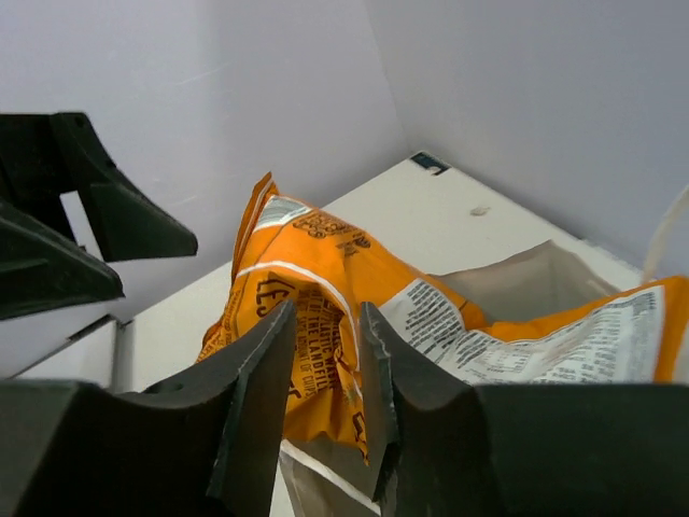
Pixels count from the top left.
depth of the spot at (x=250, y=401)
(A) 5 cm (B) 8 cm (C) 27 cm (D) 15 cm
(B) 8 cm

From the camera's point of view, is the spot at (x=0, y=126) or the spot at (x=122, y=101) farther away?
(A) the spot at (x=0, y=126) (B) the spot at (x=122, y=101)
(B) the spot at (x=122, y=101)

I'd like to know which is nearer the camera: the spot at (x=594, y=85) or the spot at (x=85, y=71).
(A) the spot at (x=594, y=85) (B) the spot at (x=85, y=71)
(A) the spot at (x=594, y=85)

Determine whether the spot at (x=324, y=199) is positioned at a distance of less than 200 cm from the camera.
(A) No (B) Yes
(B) Yes

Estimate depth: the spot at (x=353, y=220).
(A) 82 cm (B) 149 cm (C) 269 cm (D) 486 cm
(A) 82 cm

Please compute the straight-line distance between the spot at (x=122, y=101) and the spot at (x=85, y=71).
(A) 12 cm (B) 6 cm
(B) 6 cm

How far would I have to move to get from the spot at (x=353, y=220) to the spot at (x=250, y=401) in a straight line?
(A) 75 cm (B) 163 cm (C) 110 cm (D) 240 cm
(A) 75 cm

